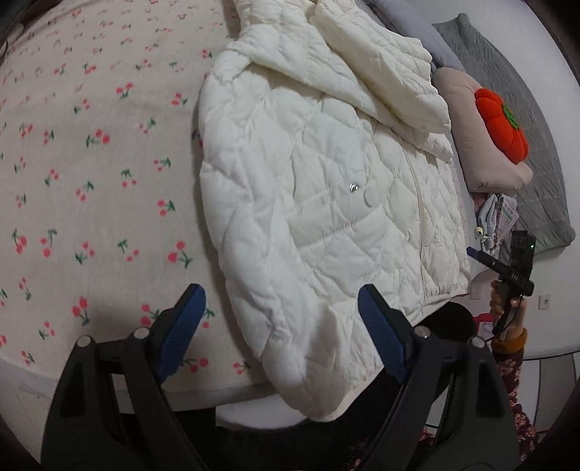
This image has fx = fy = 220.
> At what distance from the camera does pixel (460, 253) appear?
I'd say 12.2 inches.
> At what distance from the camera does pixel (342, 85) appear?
I'd say 7.0 inches.
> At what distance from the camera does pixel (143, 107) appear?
I'd say 5.1 inches.
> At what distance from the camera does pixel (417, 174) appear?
I'd say 9.9 inches.
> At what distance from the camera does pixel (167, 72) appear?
I'd say 5.6 inches.
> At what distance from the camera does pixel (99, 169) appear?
I'd say 4.3 inches.
